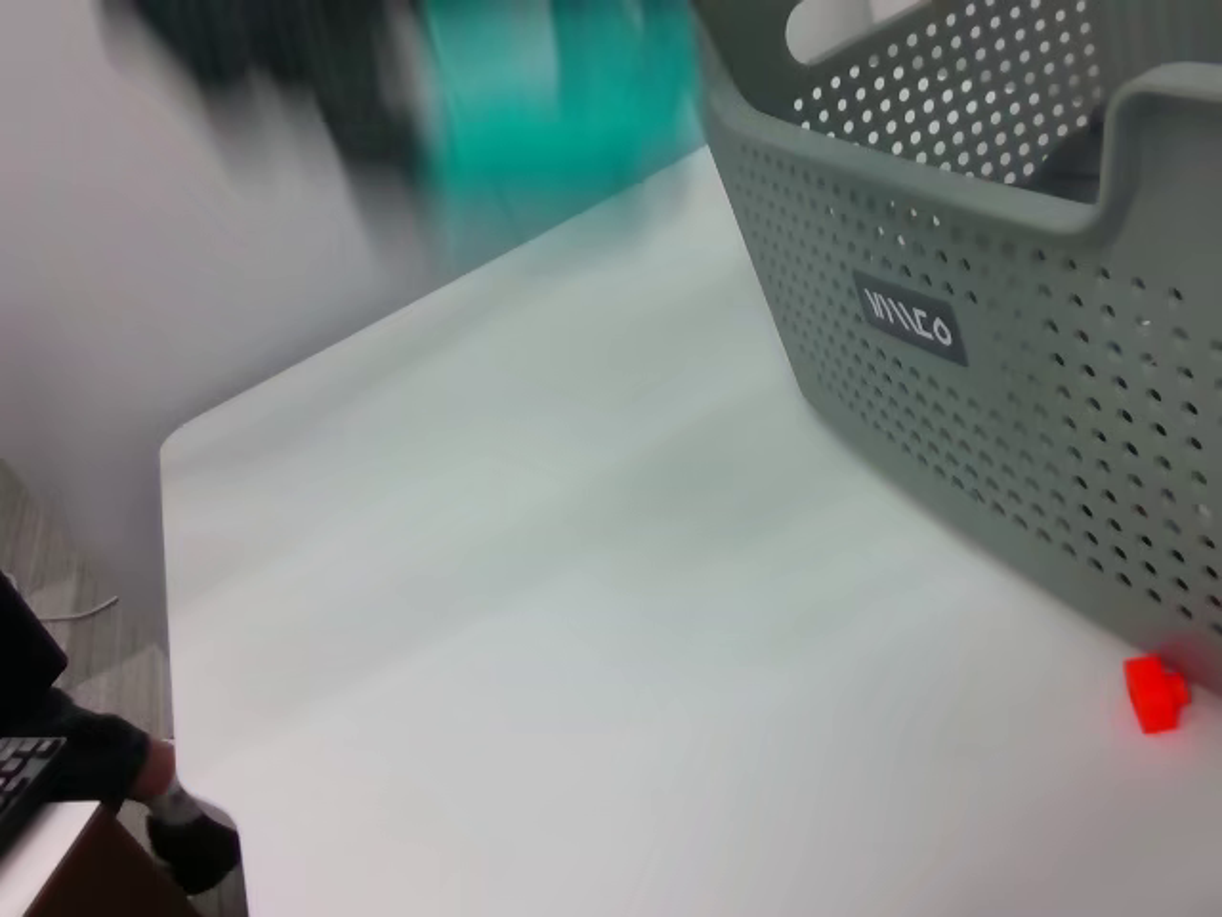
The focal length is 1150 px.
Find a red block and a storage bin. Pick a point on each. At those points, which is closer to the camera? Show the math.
Red block: at (1156, 694), depth ≈ 33.1 cm
Storage bin: at (993, 251), depth ≈ 29.6 cm
Depths: 29.6 < 33.1
Closer: storage bin
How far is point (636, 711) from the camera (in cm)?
42.1
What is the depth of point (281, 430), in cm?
74.2
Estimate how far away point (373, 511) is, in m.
0.614
